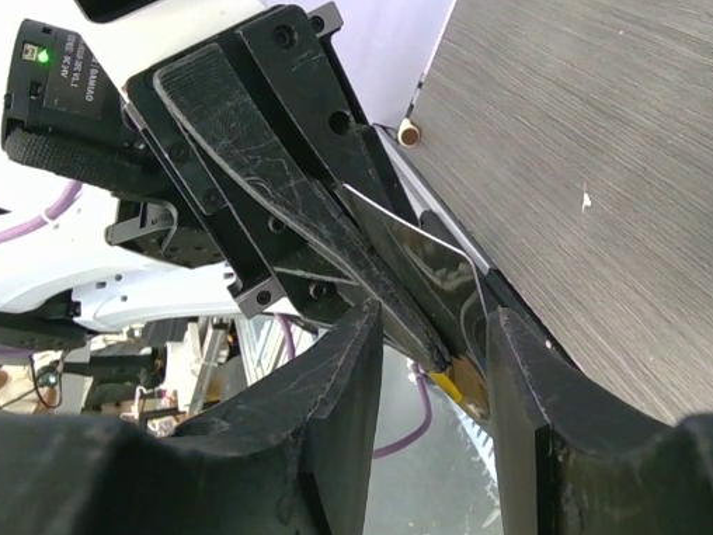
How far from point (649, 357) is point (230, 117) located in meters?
0.308

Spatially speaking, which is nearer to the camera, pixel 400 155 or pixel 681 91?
pixel 681 91

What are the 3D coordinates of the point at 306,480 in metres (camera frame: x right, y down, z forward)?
(-0.005, 0.024, 0.070)

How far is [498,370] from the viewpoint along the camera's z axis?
0.365 ft

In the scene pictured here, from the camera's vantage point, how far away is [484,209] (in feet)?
1.826

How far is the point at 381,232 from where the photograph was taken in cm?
18.1

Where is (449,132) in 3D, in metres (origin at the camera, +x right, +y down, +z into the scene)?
(0.100, -0.143, 0.633)

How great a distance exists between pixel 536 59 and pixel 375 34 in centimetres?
27.6

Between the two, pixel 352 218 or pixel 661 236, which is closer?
pixel 352 218

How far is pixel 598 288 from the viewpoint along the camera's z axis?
418 mm

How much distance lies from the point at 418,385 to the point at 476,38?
0.360 meters

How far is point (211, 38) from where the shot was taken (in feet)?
0.658

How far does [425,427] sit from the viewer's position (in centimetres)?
60.0

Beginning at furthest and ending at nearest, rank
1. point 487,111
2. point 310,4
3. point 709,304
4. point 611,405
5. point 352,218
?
point 310,4, point 487,111, point 709,304, point 352,218, point 611,405

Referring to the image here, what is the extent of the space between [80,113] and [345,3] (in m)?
0.506

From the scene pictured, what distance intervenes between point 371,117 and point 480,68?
0.739ft

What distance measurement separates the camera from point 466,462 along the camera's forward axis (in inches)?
21.20

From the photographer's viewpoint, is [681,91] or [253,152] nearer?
[253,152]

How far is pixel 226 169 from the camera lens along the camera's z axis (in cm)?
19.3

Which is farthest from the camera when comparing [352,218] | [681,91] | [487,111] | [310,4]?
[310,4]

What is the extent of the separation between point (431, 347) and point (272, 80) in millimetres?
97

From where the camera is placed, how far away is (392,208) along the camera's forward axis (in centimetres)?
19.4

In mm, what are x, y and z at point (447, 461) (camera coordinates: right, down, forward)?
(86, 181, 565)
